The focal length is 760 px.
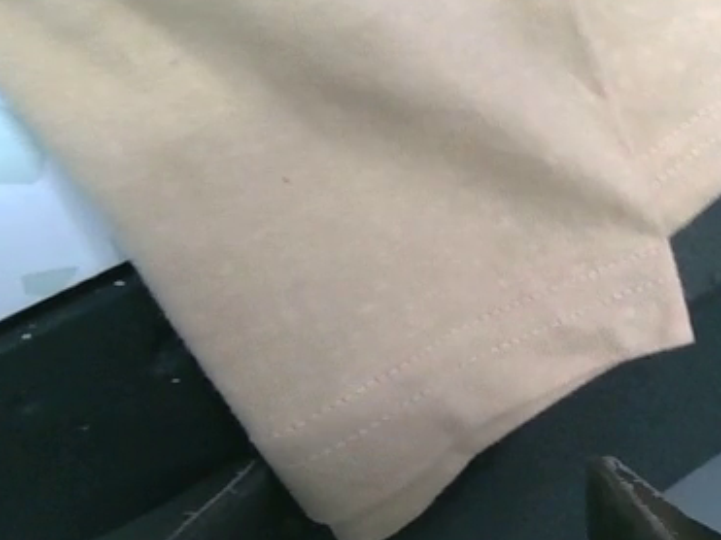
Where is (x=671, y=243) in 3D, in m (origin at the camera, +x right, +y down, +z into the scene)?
(0.070, -0.006, 0.164)

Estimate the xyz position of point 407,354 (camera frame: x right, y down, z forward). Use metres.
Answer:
(0.009, 0.016, 0.143)

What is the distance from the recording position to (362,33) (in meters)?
0.132

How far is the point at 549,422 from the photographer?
0.165 m

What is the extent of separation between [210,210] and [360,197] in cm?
2.5

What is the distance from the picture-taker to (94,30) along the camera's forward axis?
124 mm

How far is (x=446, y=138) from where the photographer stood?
13.9 cm

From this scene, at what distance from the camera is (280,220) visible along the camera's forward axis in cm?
13.4

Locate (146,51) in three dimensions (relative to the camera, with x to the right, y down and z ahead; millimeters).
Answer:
(-32, -33, 127)

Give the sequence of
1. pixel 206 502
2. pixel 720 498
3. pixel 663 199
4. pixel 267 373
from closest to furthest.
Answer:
pixel 206 502, pixel 267 373, pixel 663 199, pixel 720 498

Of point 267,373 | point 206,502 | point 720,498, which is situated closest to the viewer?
point 206,502

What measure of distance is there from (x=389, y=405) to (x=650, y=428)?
2.90 inches

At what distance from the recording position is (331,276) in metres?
0.137

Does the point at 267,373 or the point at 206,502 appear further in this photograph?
the point at 267,373

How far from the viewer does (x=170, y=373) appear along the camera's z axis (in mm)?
137

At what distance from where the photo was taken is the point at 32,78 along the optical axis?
123 mm

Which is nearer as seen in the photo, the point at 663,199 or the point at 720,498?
the point at 663,199

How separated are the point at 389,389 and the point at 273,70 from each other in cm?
5.9

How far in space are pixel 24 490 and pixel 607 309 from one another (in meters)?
0.114

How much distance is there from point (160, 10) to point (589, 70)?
0.250 feet

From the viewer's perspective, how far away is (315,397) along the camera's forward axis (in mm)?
140

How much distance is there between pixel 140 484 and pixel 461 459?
61 millimetres

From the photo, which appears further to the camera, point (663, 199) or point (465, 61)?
point (663, 199)
